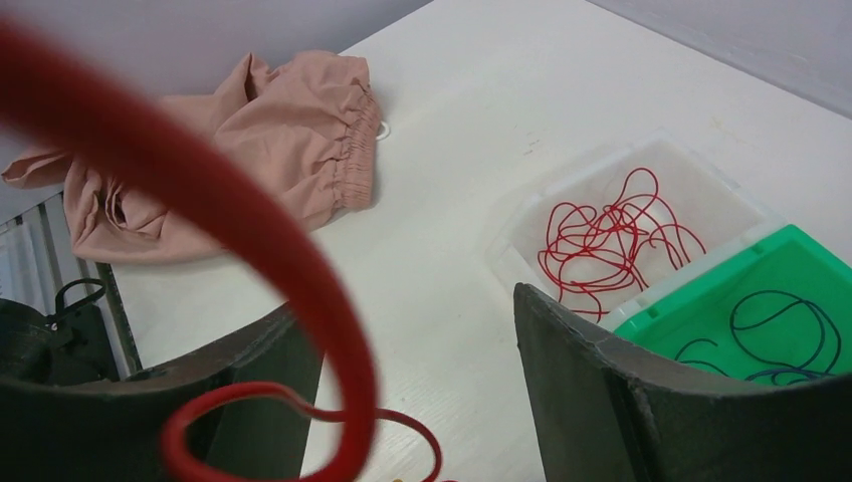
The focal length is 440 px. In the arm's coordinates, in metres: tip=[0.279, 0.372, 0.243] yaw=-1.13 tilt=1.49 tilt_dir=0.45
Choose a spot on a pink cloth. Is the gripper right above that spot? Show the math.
Pink cloth: pixel (288, 117)
Going straight down, the gripper lands at: (467, 428)
Offset right in the image ≈ -0.173 m
Offset up in the image ≈ 0.311 m
Image right, in the arm's axes = (cos(yaw), sin(yaw)) = (cos(-1.13), sin(-1.13)) = (0.427, -0.904)
Image up, in the arm's axes = (-sin(yaw), cos(yaw)) = (0.904, 0.427)
Move = offset right × image right + offset up × image up = -0.173 × (0.427, -0.904) + 0.311 × (0.904, 0.427) = (0.207, 0.289) m
Goal = tip + move = (0.279, 0.372) + (0.207, 0.289) = (0.486, 0.661) m
Length of the move = √(0.207² + 0.289²) = 0.355 m
Lined up (within 0.02 m)? 0.355 ≥ 0.02, so no
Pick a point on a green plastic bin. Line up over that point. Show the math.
Green plastic bin: pixel (785, 268)
Going straight down, the gripper lands at: (467, 428)
Offset right in the image ≈ 0.236 m
Offset up in the image ≈ 0.086 m
Image right, in the arm's axes = (cos(yaw), sin(yaw)) = (cos(-1.13), sin(-1.13)) = (0.427, -0.904)
Image up, in the arm's axes = (-sin(yaw), cos(yaw)) = (0.904, 0.427)
Move = offset right × image right + offset up × image up = 0.236 × (0.427, -0.904) + 0.086 × (0.904, 0.427) = (0.179, -0.177) m
Goal = tip + move = (0.279, 0.372) + (0.179, -0.177) = (0.458, 0.195) m
Length of the move = √(0.179² + (-0.177)²) = 0.252 m
Lined up already (within 0.02 m)? 0.252 ≥ 0.02, so no
